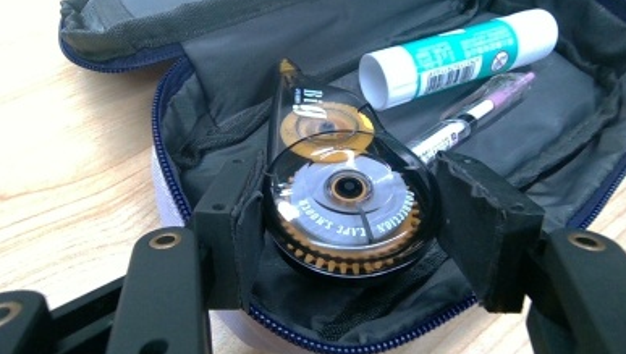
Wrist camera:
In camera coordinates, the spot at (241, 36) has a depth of 14 centimeters.
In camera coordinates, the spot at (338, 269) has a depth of 9 centimeters.
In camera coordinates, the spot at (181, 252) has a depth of 7 centimeters.
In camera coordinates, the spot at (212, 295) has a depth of 8 centimeters.
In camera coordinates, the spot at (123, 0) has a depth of 15 centimeters.
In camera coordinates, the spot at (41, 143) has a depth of 15 centimeters.
